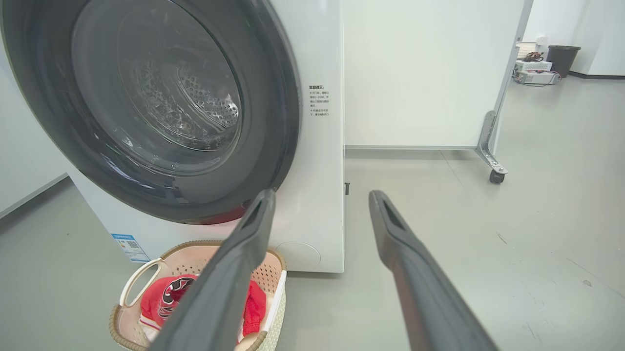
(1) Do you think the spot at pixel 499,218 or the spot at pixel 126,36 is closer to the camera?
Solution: Pretty sure it's the spot at pixel 126,36.
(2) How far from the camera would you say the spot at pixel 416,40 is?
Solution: Its depth is about 29.9 inches.
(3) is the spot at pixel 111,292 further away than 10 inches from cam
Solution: Yep
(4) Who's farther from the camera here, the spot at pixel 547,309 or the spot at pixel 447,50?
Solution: I'd go with the spot at pixel 447,50.
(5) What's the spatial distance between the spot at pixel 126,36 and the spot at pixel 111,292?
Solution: Around 22.9 inches, point to point.
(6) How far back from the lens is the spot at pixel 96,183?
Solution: Somewhere near 16.5 inches.
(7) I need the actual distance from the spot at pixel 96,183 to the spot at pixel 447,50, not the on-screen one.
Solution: ~39.1 inches
